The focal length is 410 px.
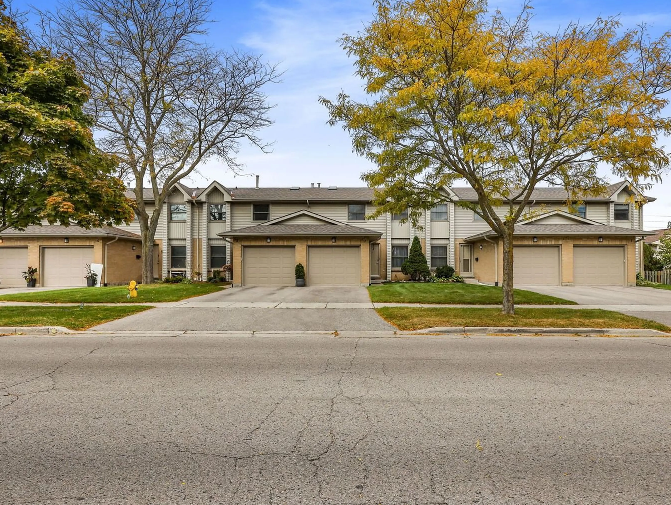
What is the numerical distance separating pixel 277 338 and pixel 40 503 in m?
6.28

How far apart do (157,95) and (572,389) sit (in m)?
23.6

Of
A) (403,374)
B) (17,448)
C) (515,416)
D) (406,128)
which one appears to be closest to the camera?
(17,448)

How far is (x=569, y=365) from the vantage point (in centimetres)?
637

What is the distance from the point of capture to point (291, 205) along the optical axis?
88.7 ft

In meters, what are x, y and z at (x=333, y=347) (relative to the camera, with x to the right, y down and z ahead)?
(-0.03, 1.84, 7.89)

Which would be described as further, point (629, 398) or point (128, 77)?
point (128, 77)

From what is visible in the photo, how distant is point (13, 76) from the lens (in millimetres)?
11127

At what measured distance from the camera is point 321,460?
3.34 meters

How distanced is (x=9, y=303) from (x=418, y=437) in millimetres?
16300

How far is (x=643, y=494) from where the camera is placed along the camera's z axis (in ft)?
9.22

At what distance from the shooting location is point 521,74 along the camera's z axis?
33.6ft

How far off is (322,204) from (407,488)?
2458 centimetres

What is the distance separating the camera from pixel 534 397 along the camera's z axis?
16.0 ft

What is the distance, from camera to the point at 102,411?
4511mm

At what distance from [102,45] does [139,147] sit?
5.15 m

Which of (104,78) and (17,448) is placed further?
(104,78)

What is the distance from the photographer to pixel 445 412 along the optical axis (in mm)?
4408

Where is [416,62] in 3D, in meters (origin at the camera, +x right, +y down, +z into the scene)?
(2.02, -4.70, 10.19)

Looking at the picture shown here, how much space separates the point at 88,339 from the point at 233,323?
10.9ft

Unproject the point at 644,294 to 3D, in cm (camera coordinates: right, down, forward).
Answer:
(1328, 181, 1737)

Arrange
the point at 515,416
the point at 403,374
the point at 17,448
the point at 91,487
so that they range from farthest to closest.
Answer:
the point at 403,374, the point at 515,416, the point at 17,448, the point at 91,487

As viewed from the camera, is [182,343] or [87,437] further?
[182,343]
